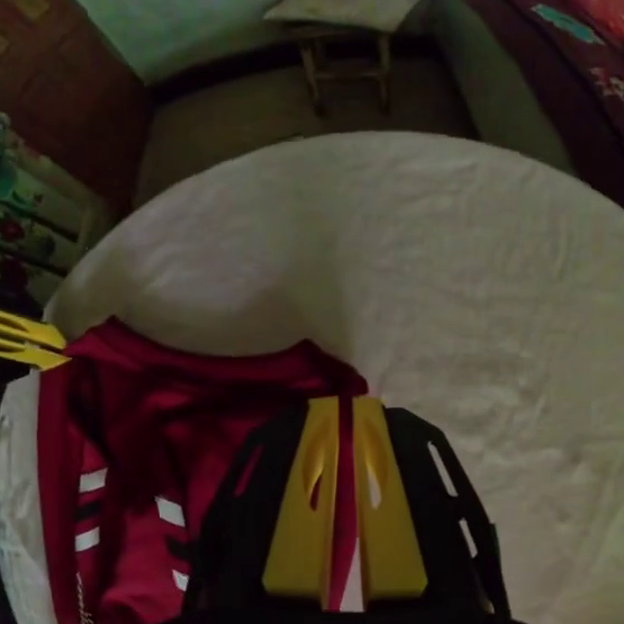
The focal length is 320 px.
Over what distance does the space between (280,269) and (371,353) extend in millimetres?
78

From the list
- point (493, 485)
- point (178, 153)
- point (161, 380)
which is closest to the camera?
point (493, 485)

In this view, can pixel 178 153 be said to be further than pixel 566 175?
Yes

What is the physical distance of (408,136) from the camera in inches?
8.72

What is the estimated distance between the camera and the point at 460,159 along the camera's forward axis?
20.8 cm

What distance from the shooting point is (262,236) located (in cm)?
21.3

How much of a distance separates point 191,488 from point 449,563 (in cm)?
15.9

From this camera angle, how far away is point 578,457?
5.31 inches

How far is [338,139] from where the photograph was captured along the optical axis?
22.9 cm

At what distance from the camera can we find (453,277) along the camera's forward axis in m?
0.182

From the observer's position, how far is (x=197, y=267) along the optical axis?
0.217 m

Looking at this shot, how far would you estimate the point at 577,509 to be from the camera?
0.124 meters

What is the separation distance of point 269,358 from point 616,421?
0.227 meters

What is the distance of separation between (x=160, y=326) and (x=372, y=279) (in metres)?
0.145

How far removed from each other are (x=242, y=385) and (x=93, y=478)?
0.439 feet

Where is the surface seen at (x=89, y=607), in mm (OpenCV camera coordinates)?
(-194, 215, 140)

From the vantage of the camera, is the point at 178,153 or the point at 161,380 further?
the point at 178,153

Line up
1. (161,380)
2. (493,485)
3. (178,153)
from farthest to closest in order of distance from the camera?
(178,153), (161,380), (493,485)

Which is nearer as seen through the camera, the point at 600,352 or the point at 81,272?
the point at 600,352

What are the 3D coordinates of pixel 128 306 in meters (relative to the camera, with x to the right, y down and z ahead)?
(-0.137, -0.011, 0.221)

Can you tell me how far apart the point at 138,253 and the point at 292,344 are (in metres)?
0.149

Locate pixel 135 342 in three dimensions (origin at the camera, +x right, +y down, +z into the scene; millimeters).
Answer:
(-119, 14, 197)

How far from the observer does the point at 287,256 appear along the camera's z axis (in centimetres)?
20.5
